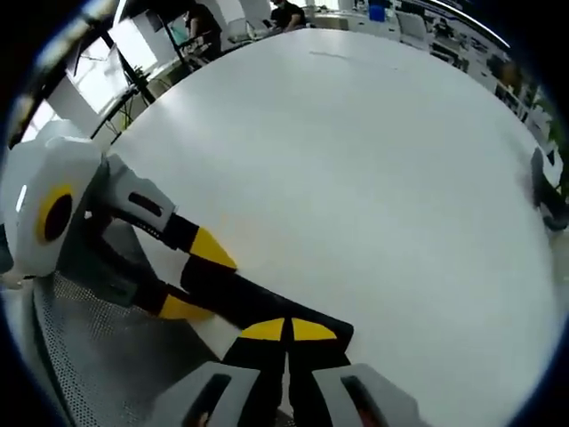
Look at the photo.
How much extra depth does the spot at (204, 78) have over the spot at (272, 67)?

around 71 mm

Estimate the true distance between the spot at (274, 335) and the spot at (147, 256).

around 193 mm

What's the distance between the spot at (362, 254) and the spot at (296, 189)?

around 85 mm

